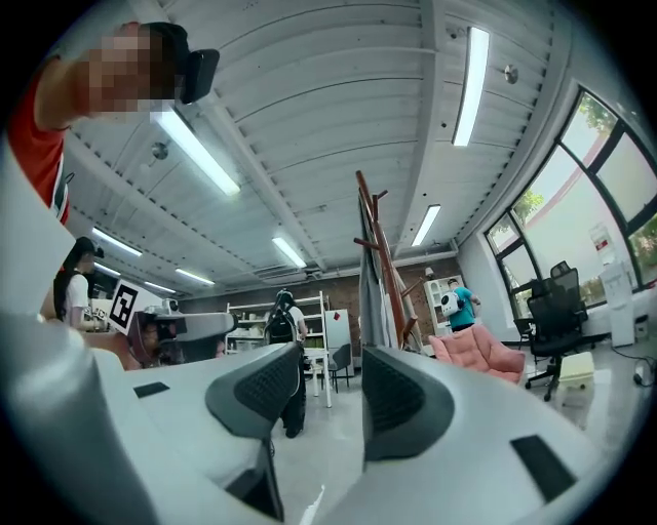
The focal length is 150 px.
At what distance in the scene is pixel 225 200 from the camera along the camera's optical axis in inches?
77.33

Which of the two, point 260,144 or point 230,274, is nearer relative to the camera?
point 260,144

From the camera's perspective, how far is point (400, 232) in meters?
3.05

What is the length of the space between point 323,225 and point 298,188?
92.7 centimetres

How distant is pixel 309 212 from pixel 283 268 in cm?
207.4

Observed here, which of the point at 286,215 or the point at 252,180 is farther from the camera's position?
the point at 286,215

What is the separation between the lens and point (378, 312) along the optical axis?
1.478 feet

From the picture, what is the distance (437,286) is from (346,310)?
246.3cm

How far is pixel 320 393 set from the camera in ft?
7.04

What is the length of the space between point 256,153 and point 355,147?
115.4 cm

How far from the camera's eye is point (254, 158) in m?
1.46

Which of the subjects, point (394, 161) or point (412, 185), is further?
point (412, 185)

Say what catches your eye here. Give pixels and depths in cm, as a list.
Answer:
- stand (389, 271): 43.7 cm

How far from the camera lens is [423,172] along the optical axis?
5.420 feet

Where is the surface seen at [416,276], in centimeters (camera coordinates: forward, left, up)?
(395.4, -243.6, -37.5)

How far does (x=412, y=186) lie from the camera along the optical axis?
1.98m

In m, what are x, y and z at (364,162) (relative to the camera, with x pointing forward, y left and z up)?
(1.743, -0.464, 1.279)

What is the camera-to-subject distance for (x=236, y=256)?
3.41 meters
